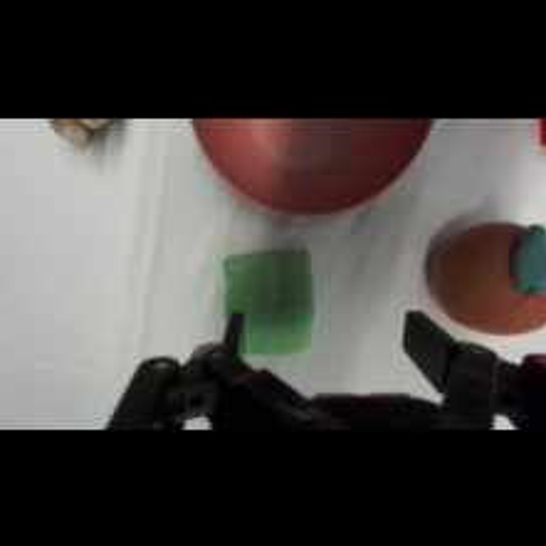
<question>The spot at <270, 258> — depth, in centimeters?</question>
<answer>around 27.4 cm</answer>
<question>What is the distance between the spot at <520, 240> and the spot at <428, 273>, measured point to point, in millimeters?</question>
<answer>around 81 mm</answer>
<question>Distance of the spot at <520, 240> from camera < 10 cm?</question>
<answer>no</answer>
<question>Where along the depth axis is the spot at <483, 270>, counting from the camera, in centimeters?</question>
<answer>around 22.9 cm</answer>
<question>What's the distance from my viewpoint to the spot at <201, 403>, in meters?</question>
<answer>around 0.102 m</answer>
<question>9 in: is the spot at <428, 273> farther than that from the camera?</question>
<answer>yes</answer>
